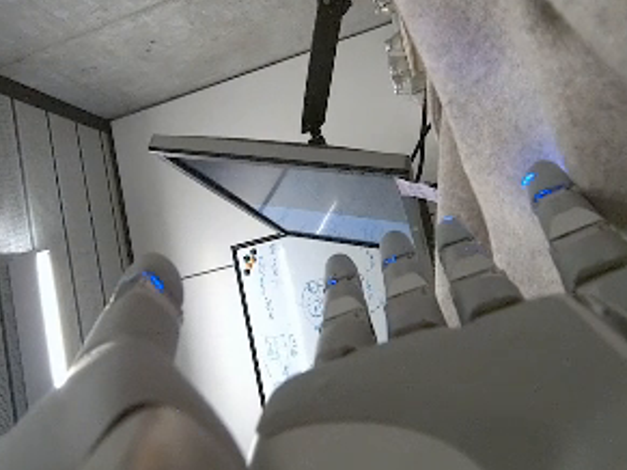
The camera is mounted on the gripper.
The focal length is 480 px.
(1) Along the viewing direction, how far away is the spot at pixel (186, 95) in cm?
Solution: 249 centimetres
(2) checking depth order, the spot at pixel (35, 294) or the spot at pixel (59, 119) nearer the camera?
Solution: The spot at pixel (35, 294)
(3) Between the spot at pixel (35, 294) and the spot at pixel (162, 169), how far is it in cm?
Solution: 96 centimetres
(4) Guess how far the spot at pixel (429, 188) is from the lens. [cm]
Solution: 60 centimetres
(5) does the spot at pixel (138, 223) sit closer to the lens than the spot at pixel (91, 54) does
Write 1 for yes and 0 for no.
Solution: 0
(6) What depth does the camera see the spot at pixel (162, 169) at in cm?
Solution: 248 centimetres
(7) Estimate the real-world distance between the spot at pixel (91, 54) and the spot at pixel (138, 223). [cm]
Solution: 85 centimetres
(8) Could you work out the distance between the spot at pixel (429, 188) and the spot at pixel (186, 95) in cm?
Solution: 216 centimetres
